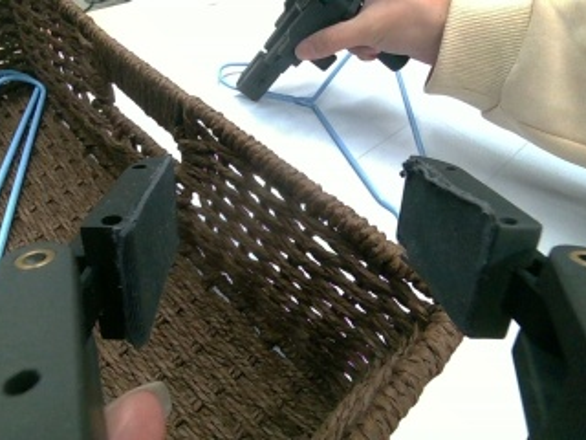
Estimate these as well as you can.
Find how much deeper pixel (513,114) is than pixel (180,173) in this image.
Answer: around 9.5 cm
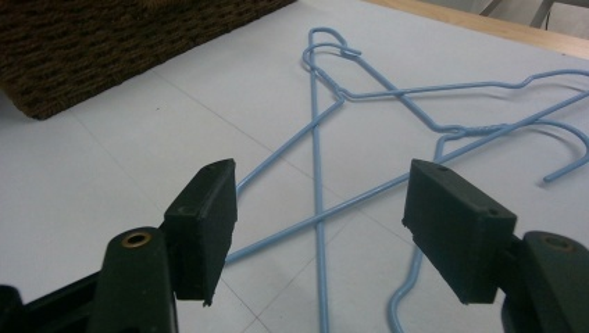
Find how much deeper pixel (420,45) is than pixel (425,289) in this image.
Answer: around 17.7 cm
